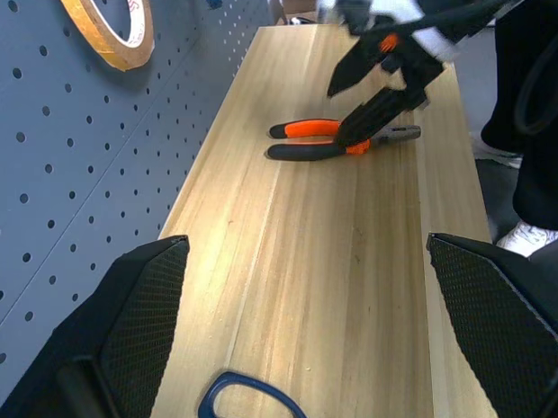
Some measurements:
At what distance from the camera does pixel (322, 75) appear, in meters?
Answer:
0.456 meters.
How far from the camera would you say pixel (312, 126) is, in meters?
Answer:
0.373 meters.
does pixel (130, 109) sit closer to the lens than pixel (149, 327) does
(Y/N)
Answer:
N.
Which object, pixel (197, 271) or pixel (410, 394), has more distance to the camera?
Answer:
Pixel (197, 271).
